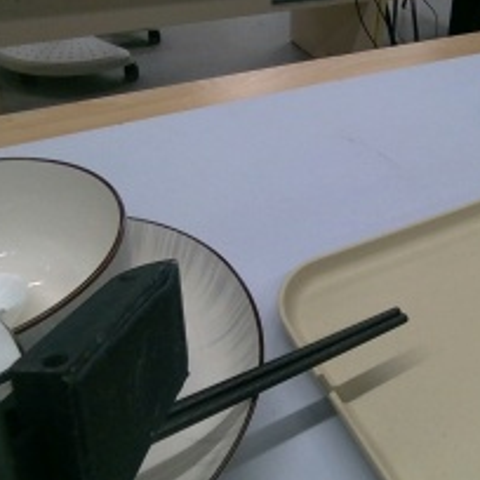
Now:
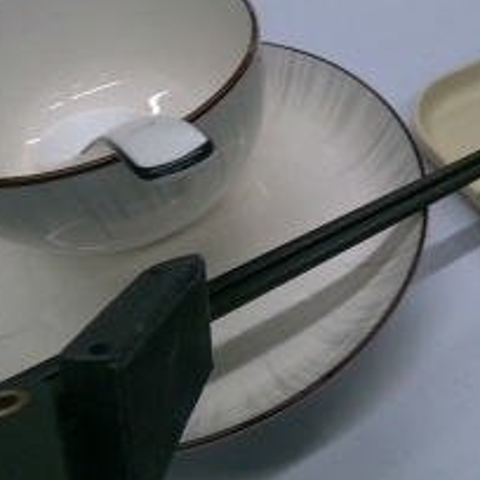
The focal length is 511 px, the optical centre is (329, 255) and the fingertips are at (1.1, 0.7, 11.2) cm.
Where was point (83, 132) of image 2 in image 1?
out of view
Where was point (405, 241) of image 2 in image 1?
[235, 424]
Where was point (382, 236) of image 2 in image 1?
[227, 413]
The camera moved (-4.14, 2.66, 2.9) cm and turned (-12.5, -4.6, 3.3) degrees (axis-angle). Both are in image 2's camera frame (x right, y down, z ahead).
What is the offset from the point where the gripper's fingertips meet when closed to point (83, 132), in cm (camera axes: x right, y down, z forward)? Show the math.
Match in image 1: out of view, so can't triangulate
Depth ≈ 19.3 cm
Right of the camera = (x − centre x) × depth / focal length = (83 − 329) × 19.3 / 511 = -9.3 cm
Down from the camera = (y − centre y) × depth / focal length = (132 − 255) × 19.3 / 511 = -4.6 cm
From the fingertips = (right, down, depth) − fingertips = (-9.3, -4.6, 19.3) − (1.1, 0.7, 11.2) = (-10.4, -5.3, 8.1) cm
Between the fingers? no
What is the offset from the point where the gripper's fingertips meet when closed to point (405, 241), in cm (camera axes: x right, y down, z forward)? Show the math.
Match in image 1: (235, 424)
Lens distortion: small
With the camera's turn undone = (235, 424) rotated by (12.5, 4.6, -3.3) degrees = (287, 309)
Disparity in x = 287 − 405 = -118 px
Pixels from centre = 287 − 329 = -42 px
Depth = (focal length × move right − pixels from centre × move ahead) / disparity = (511 × (-4.14) − (-42) × 2.9) / (-118) = (-2115.54 − (-121.8)) / (-118) = -1993.74 / (-118) = 16.9 cm
Right of the camera = (x − centre x) × depth / focal length = (405 − 329) × 16.9 / 511 = 2.5 cm
Down from the camera = (y − centre y) × depth / focal length = (241 − 255) × 16.9 / 511 = -0.5 cm
From the fingertips = (right, down, depth) − fingertips = (2.5, -0.5, 16.9) − (1.1, 0.7, 11.2) = (1.4, -1.2, 5.7) cm
Between the fingers? no
